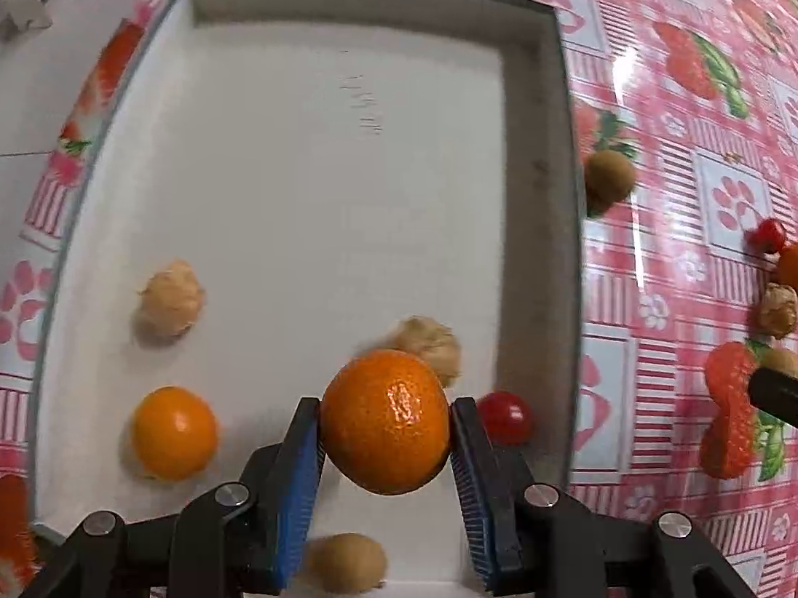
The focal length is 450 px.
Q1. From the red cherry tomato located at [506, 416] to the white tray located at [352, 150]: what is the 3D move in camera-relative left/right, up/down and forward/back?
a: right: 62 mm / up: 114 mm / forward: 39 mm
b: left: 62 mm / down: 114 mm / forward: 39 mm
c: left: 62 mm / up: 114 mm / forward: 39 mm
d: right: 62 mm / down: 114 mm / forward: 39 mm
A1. c

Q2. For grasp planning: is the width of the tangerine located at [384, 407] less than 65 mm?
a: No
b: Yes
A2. b

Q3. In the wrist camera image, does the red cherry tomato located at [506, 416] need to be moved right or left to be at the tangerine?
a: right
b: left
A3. b

